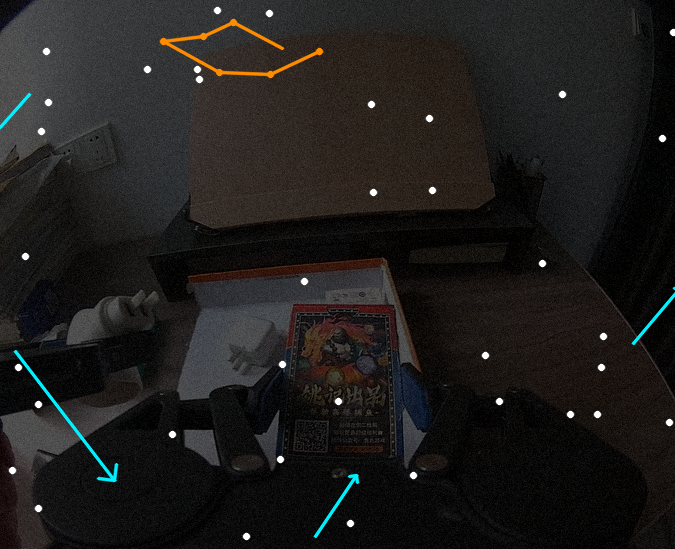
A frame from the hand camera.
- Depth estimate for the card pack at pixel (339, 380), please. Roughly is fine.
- About 134 mm.
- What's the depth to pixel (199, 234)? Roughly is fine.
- About 360 mm.
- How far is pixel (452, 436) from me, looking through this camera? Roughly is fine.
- About 65 mm.
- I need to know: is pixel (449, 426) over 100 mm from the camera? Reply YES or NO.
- NO.
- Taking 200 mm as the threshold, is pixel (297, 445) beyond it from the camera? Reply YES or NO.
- NO.
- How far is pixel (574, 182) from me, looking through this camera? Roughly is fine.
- About 515 mm.
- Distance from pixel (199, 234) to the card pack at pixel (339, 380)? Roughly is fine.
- About 309 mm.
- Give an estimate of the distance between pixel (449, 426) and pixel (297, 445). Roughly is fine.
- About 69 mm.
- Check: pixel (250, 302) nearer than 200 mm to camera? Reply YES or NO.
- NO.
